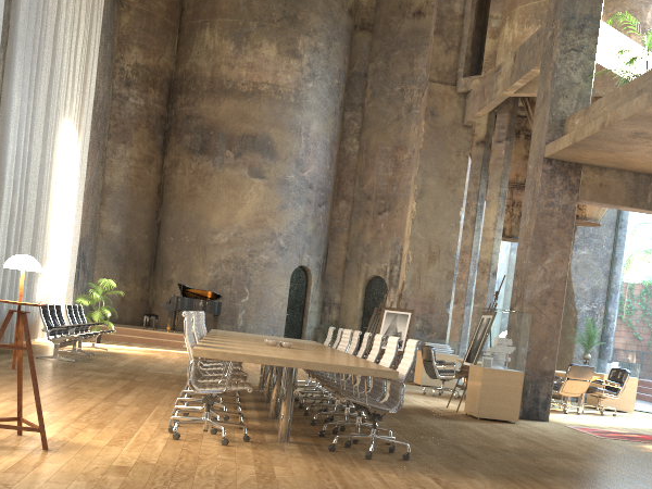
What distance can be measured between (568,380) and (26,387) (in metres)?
9.33

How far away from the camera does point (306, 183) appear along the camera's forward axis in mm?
27802

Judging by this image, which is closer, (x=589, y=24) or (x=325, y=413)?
(x=325, y=413)

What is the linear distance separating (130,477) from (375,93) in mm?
24148

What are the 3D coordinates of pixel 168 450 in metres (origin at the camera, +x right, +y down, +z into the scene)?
(-1.16, 1.51, 7.00)

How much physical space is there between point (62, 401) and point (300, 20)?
65.3ft

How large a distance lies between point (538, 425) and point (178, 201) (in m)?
16.7

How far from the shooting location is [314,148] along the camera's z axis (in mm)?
27964

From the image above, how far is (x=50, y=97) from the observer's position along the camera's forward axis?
18.0 metres

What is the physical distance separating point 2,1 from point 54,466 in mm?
10172

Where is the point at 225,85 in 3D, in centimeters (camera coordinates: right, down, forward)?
(-272, -429, 2742)

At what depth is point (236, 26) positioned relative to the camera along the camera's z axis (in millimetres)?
27514

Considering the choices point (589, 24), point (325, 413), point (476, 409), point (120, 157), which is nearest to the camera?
point (325, 413)

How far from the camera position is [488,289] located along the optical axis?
20063 millimetres

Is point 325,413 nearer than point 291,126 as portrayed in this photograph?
Yes

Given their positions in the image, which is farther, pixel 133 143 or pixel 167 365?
pixel 133 143

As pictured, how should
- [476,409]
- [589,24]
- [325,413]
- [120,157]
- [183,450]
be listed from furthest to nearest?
[120,157] > [589,24] > [476,409] > [325,413] > [183,450]

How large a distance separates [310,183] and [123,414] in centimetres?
1932

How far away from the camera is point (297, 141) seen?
90.5ft

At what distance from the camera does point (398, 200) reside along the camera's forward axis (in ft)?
91.6

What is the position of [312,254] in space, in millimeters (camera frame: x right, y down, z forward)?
(-383, 320, 28058)

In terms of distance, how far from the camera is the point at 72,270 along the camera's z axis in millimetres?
22207

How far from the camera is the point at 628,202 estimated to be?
14.2 meters
